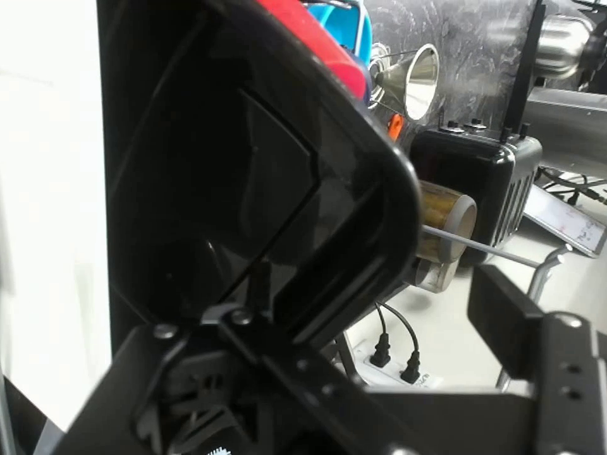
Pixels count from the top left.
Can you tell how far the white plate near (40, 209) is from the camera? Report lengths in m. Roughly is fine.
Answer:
From where the picture was taken, the white plate near (40, 209) is about 0.17 meters away.
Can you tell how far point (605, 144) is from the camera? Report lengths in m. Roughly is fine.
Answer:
From where the picture was taken, point (605, 144) is about 1.37 meters away.
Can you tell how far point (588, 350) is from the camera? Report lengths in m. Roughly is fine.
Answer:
From where the picture was taken, point (588, 350) is about 0.11 meters away.
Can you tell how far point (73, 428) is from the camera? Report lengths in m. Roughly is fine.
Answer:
From where the picture was taken, point (73, 428) is about 0.08 meters away.
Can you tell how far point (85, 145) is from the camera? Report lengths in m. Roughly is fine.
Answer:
From where the picture was taken, point (85, 145) is about 0.14 meters away.
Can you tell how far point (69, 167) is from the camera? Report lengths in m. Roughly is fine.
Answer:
From where the picture was taken, point (69, 167) is about 0.15 meters away.
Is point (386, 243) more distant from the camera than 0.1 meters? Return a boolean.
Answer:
True
